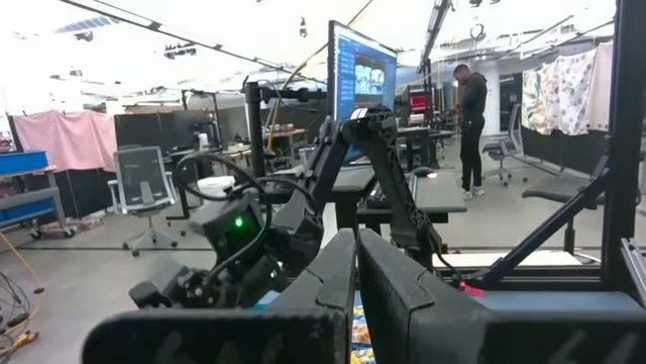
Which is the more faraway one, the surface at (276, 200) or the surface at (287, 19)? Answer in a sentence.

The surface at (287, 19) is further away.

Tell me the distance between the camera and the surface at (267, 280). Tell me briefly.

About 1.3 feet from the camera.

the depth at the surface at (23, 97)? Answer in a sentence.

It's about 14.1 feet away.

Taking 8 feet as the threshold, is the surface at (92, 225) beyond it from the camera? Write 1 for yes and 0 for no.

1

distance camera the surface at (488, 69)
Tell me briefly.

Close to 15.5 feet.

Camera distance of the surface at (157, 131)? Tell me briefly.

Estimated at 14.6 feet.

